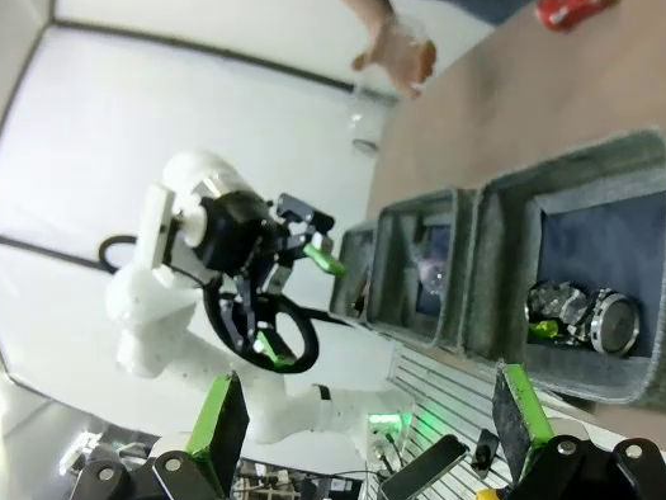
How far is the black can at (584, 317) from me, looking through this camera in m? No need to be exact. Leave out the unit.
0.38
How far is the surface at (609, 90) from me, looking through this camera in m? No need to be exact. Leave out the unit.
0.44
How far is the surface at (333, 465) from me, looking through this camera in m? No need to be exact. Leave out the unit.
1.64
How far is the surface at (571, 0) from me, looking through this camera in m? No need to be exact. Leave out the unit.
0.47
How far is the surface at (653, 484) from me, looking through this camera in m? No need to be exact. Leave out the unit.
0.07
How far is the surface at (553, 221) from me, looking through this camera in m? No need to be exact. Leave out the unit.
0.51
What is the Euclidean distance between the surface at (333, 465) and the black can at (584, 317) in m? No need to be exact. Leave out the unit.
1.50
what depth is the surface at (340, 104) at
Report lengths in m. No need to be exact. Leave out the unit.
1.70
